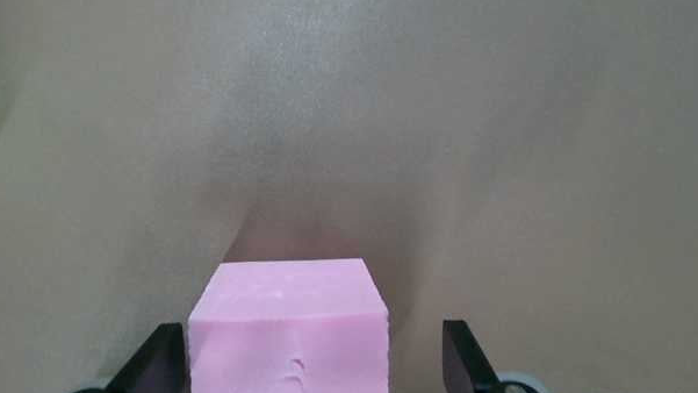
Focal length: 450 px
the pink cube located at <288, 356> depth (from camera): 141 millimetres.
L/R offset to the pink cube located at <288, 356>: 7 millimetres left.
